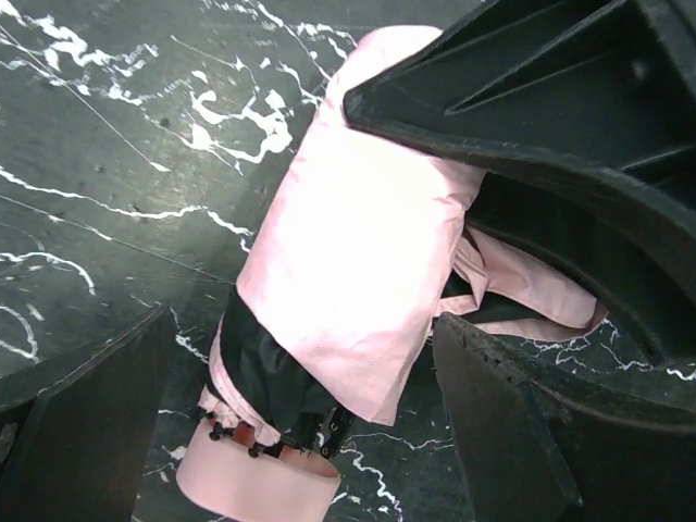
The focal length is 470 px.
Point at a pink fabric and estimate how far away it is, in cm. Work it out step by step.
Pixel: (361, 245)
Edge pixels: (254, 313), (481, 181)
Apparent size = sqrt((481 - 254)**2 + (313 - 181)**2) = 263 px
Actual size ~ 8.3 cm
Distance from the camera = focal length * actual size / apparent size = 470 * 8.3 / 263 = 14.8 cm
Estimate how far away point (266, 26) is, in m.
0.19
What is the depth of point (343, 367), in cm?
14.4
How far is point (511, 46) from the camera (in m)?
0.13
